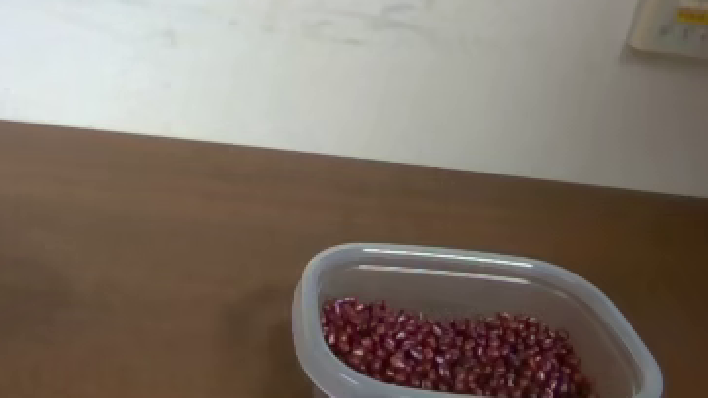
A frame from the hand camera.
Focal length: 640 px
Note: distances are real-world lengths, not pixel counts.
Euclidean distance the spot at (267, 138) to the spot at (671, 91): 390 millimetres.
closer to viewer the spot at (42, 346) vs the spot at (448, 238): The spot at (42, 346).
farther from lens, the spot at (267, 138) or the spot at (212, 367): The spot at (267, 138).
